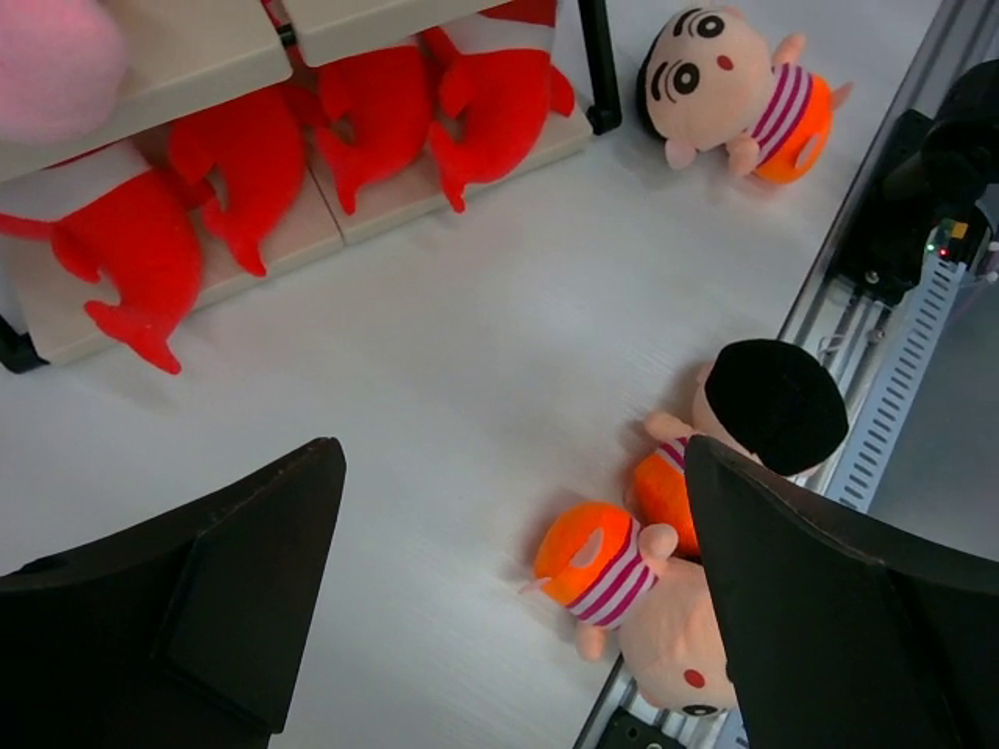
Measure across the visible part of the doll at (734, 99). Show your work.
True size ≈ 16.7 cm
Edges: (642, 64), (828, 136)
Apparent size = sqrt((828 - 642)^2 + (136 - 64)^2) = 199 px
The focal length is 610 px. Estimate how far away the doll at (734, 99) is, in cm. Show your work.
Distance from the camera = focal length * true size / apparent size = 610 * 16.7 / 199 = 51.2 cm
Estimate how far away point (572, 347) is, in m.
0.505
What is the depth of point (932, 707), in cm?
6.4
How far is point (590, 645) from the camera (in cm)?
41.9
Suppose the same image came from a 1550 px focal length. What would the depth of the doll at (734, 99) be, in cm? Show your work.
Distance from the camera = focal length * true size / apparent size = 1550 * 16.7 / 199 = 130.1 cm
